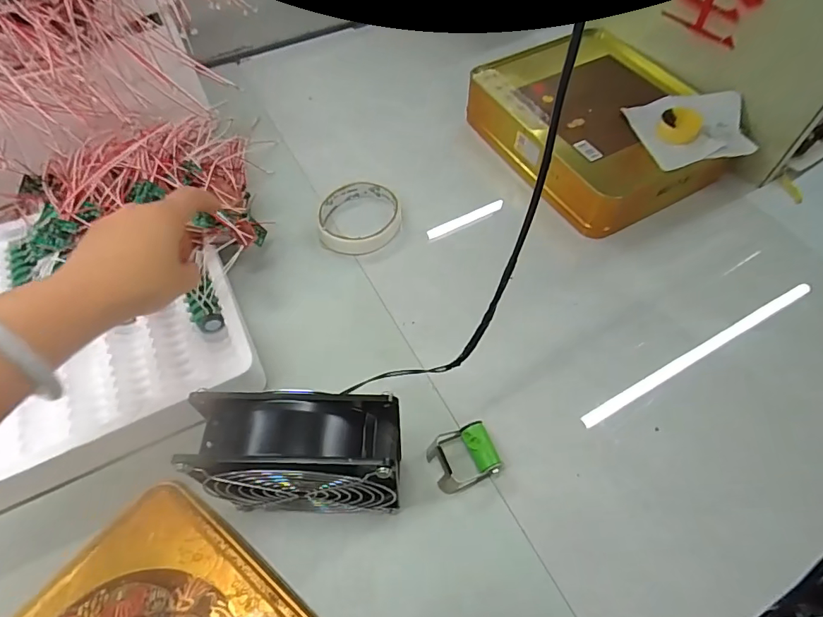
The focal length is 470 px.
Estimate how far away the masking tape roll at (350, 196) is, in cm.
48.0
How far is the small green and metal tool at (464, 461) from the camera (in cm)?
35.0
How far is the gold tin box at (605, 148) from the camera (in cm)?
52.2
